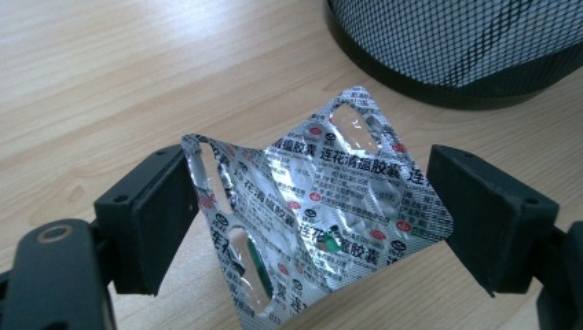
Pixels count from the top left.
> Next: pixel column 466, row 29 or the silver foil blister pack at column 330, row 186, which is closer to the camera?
It's the silver foil blister pack at column 330, row 186.
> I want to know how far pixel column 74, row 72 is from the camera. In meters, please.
0.190 meters from the camera.
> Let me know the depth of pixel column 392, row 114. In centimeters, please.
That's 19.2 centimeters.
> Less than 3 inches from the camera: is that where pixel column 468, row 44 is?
No.
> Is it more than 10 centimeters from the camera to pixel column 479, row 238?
No.
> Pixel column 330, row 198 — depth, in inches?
That's 3.5 inches.
